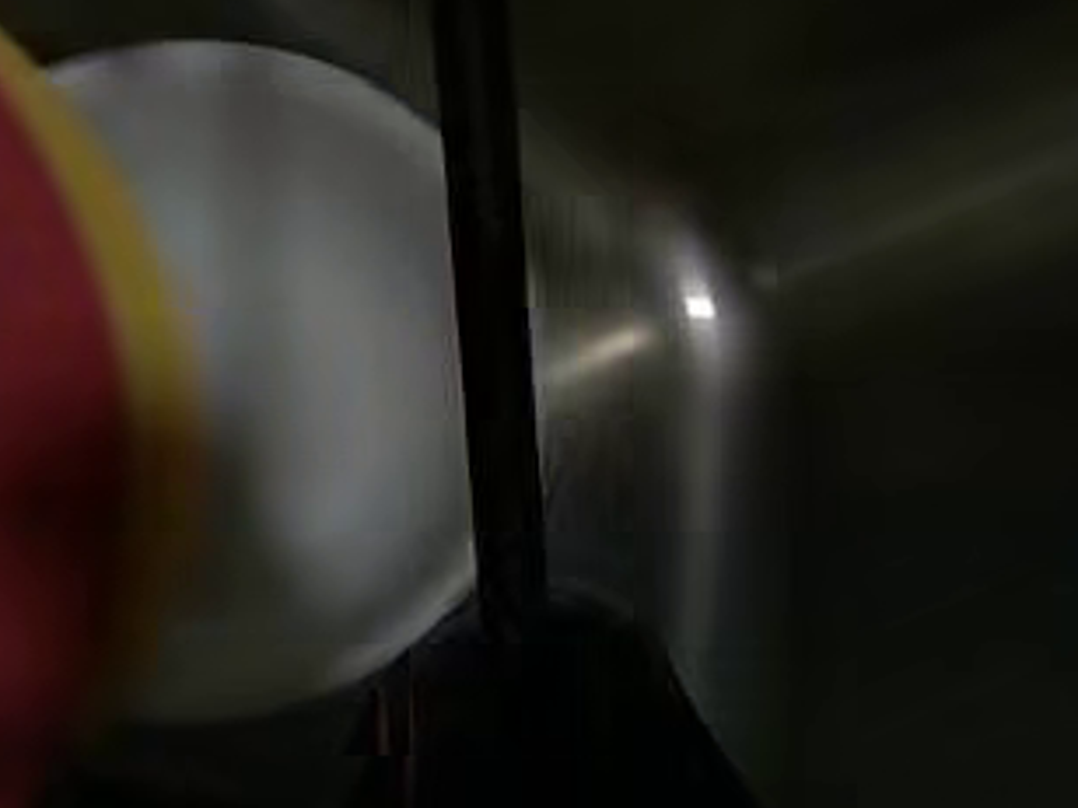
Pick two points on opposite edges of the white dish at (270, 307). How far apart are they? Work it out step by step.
Physical span ≈ 16.8 cm
Edges: (239, 45), (318, 695)
Apparent span = sqrt((318 - 239)^2 + (695 - 45)^2) = 655 px
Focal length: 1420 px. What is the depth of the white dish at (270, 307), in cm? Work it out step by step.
Depth = focal length * physical span / apparent span = 1420 * 16.8 / 655 = 36.4 cm
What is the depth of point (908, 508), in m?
0.41
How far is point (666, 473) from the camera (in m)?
0.46
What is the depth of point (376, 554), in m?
0.37
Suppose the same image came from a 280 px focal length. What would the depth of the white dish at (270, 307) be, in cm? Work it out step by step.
Depth = focal length * physical span / apparent span = 280 * 16.8 / 655 = 7.2 cm
